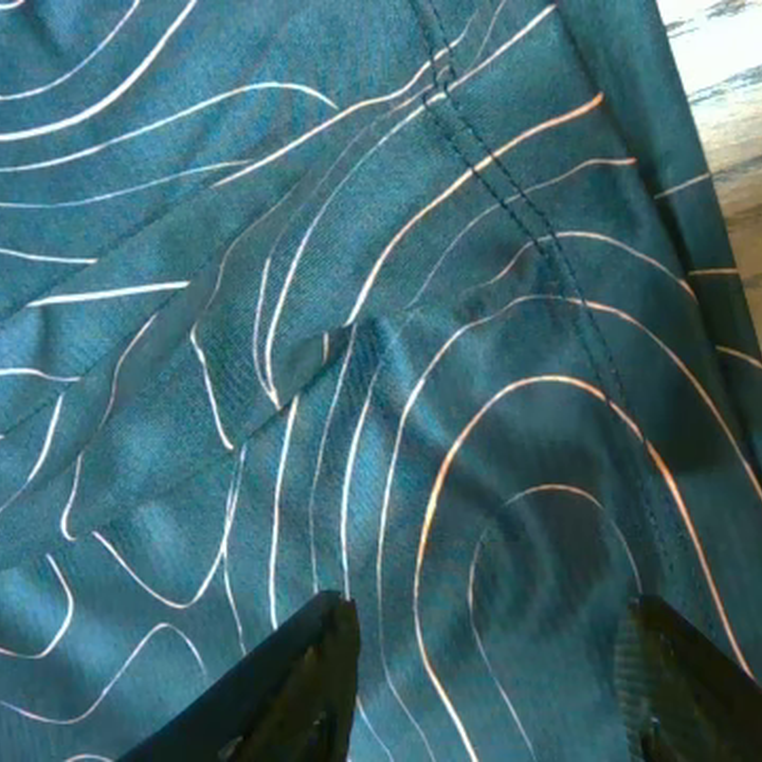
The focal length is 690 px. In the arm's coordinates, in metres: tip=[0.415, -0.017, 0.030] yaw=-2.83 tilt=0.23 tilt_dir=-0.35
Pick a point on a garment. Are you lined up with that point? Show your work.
Garment: pixel (286, 335)
Going straight down, the gripper lands at: (519, 514)
Offset right in the picture ≈ -0.045 m
Offset up in the picture ≈ 0.031 m
Picture right, in the arm's axes = (cos(yaw), sin(yaw)) = (cos(-2.83), sin(-2.83)) = (-0.952, -0.307)
Picture up, in the arm's axes = (-sin(yaw), cos(yaw)) = (0.307, -0.952)
Move = offset right × picture right + offset up × picture up = -0.045 × (-0.952, -0.307) + 0.031 × (0.307, -0.952) = (0.052, -0.016) m
New position = tip + move = (0.415, -0.017) + (0.052, -0.016) = (0.467, -0.033) m
Distance to move = √(0.052² + (-0.016)²) = 0.054 m
Lined up (within 0.02 m)? 0.054 ≥ 0.02, so no
